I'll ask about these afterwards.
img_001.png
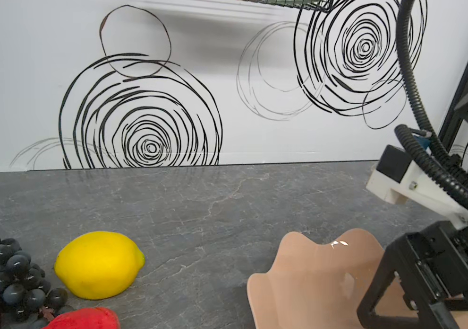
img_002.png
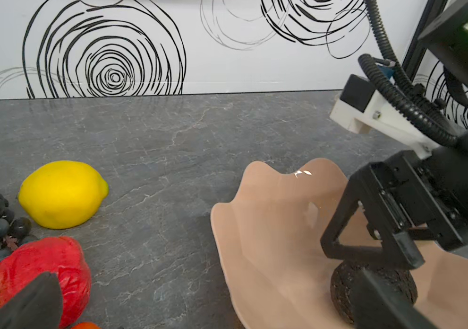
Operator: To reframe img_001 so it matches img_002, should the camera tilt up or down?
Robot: down
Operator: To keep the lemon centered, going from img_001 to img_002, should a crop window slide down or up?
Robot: up
